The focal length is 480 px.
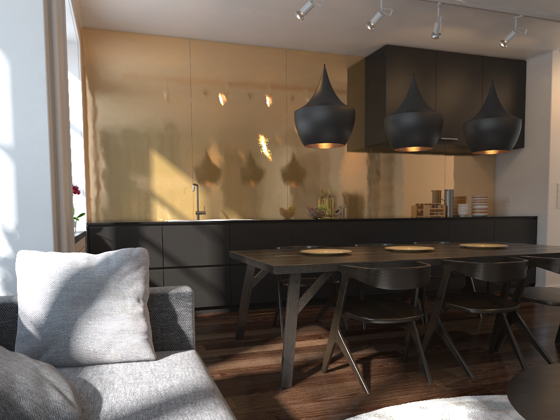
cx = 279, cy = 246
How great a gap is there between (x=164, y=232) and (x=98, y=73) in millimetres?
1796

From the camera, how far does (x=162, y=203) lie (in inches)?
200

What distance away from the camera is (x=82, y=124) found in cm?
436

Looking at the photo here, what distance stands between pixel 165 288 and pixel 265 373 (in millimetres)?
1124

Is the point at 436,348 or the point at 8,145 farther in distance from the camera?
the point at 436,348

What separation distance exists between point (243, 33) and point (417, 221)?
2.70 meters

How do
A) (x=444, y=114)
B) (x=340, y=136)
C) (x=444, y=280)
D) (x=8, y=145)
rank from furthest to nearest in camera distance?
(x=444, y=114) → (x=340, y=136) → (x=444, y=280) → (x=8, y=145)

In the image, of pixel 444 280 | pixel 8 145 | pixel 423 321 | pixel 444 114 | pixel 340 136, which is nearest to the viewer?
pixel 8 145

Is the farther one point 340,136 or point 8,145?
point 340,136

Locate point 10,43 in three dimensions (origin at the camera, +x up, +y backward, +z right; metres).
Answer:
(0.87, -2.08, -1.16)

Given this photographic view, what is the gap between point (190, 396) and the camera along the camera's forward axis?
4.69 ft

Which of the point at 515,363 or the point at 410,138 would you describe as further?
the point at 410,138

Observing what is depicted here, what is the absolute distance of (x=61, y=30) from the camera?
9.31 feet

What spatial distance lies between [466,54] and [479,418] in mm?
4716

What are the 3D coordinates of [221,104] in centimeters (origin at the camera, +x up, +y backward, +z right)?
(153, -522, -63)

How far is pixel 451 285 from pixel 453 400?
3.23 m

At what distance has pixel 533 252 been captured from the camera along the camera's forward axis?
3.28 metres

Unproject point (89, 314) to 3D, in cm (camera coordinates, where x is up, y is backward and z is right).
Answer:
(-24, -170, -67)

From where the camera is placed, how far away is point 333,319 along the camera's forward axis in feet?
9.15

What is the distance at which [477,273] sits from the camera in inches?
109

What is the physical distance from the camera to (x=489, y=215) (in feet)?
21.2

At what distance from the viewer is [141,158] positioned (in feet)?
16.4

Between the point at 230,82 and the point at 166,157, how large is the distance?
1.07m
